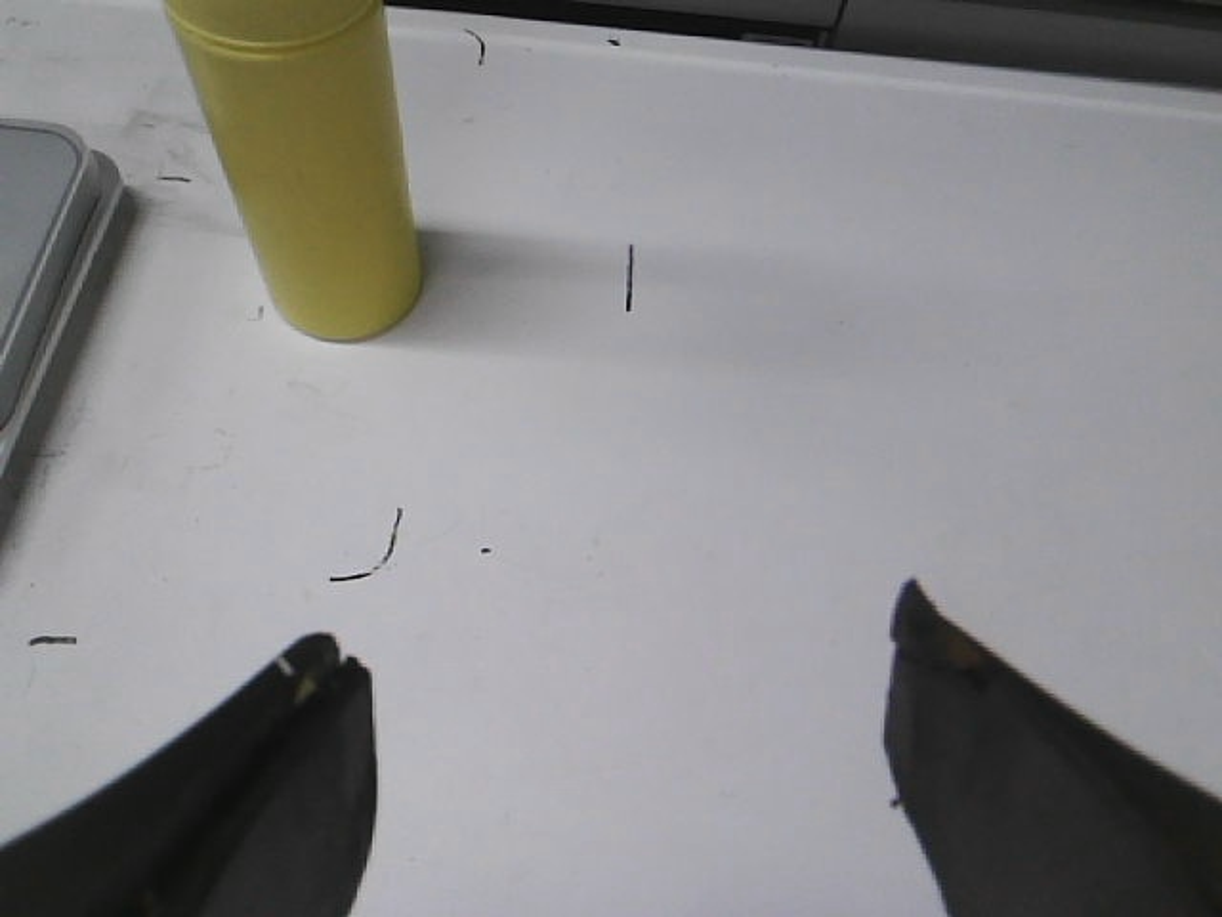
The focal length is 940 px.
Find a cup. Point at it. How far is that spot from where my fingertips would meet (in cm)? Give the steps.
Where the fingertips would meet: at (629, 694), depth ≈ 11.7 cm
Cup: at (291, 75), depth ≈ 27.3 cm
Forward = object depth - fingertip depth = 27.3 - 11.7 = 15.6 cm
Right of the fingertips ≈ -9.4 cm
Down from the fingertips ≈ -13.6 cm
Distance = √(forward² + right² + down²) = √(15.6² + (-9.4)² + (-13.6)²) = 22.7 cm
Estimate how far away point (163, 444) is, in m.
0.36
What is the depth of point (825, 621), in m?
0.35
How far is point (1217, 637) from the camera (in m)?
0.36
